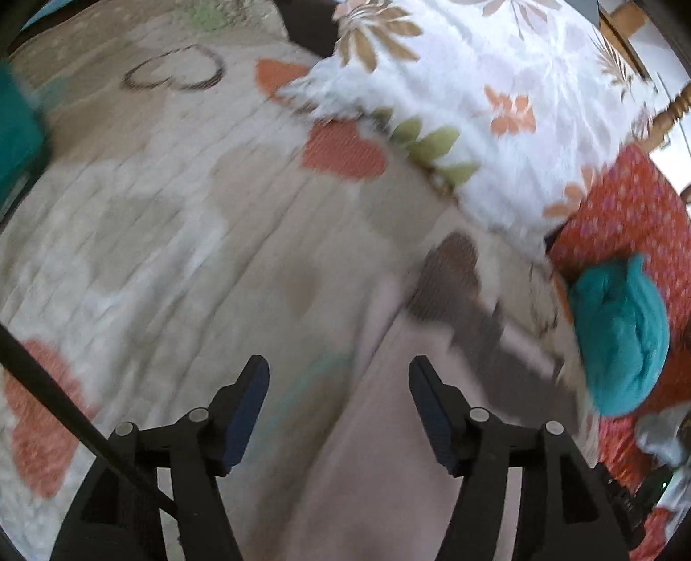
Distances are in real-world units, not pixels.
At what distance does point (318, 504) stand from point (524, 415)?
226 millimetres

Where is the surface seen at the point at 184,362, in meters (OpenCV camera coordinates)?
(-0.082, 0.041, 0.117)

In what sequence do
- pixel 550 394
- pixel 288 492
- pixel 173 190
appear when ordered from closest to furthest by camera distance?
pixel 288 492 < pixel 173 190 < pixel 550 394

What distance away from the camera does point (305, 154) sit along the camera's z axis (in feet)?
0.681

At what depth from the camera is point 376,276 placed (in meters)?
0.201

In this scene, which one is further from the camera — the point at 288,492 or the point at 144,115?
the point at 144,115

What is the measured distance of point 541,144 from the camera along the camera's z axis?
0.745ft

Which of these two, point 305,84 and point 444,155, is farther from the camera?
point 444,155

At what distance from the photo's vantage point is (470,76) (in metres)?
0.207

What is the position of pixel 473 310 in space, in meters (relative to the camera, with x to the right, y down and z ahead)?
(0.119, 0.028, 0.233)

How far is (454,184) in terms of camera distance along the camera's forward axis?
28.1 centimetres

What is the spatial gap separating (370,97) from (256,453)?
0.310m

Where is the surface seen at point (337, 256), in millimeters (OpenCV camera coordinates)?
(-6, -17, 190)

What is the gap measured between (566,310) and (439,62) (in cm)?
44.6

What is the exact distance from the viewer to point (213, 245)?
0.477 feet

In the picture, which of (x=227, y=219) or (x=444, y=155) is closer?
(x=227, y=219)

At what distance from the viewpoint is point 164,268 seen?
0.125 m

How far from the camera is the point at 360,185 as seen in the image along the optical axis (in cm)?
22.6

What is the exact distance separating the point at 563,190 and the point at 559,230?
0.183 metres

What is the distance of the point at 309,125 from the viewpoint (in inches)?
8.68

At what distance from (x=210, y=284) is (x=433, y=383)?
0.122 metres

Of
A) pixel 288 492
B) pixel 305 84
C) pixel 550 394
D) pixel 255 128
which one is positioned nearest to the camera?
pixel 288 492

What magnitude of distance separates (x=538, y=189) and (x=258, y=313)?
33.6 cm
